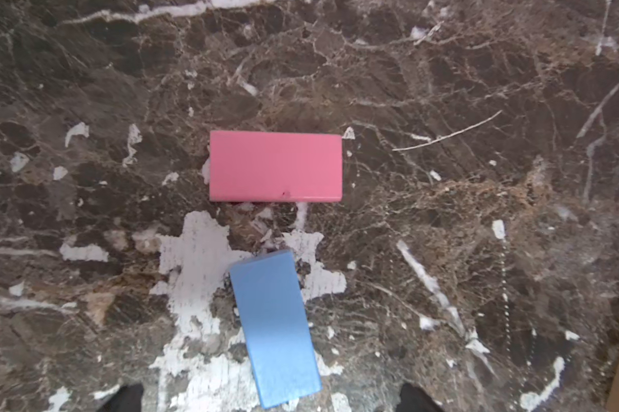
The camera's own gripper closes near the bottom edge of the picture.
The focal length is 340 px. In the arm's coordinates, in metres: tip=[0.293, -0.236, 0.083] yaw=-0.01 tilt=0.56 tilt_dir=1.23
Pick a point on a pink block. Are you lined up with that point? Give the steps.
Pink block: at (265, 166)
Spot straight below the gripper: (246, 344)
Gap right in the picture: about 0.008 m
Gap up in the picture: about 0.073 m
Picture right, in the arm's axes = (cos(yaw), sin(yaw)) = (cos(-0.01), sin(-0.01)) = (1.000, -0.010)
Picture up, in the arm's axes = (-sin(yaw), cos(yaw)) = (0.010, 1.000)
Move = gap right * picture right + gap up * picture up = 0.008 * (1.000, -0.010) + 0.073 * (0.010, 1.000) = (0.009, 0.073) m
New position = tip + move = (0.293, -0.236) + (0.009, 0.073) = (0.302, -0.163) m
Distance to move = sqrt(0.009^2 + 0.073^2) = 0.074 m
Lined up (within 0.02 m)? 0.074 >= 0.02, so no
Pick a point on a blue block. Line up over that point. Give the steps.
Blue block: at (262, 278)
Spot straight below the gripper: (246, 344)
Gap right in the picture: about 0.007 m
Gap up in the picture: about 0.027 m
Picture right, in the arm's axes = (cos(yaw), sin(yaw)) = (cos(-0.01), sin(-0.01)) = (1.000, -0.010)
Picture up, in the arm's axes = (-sin(yaw), cos(yaw)) = (0.010, 1.000)
Move = gap right * picture right + gap up * picture up = 0.007 * (1.000, -0.010) + 0.027 * (0.010, 1.000) = (0.007, 0.027) m
New position = tip + move = (0.293, -0.236) + (0.007, 0.027) = (0.300, -0.209) m
Distance to move = sqrt(0.007^2 + 0.027^2) = 0.028 m
Lined up to begin with (within 0.02 m)? 0.028 >= 0.02, so no
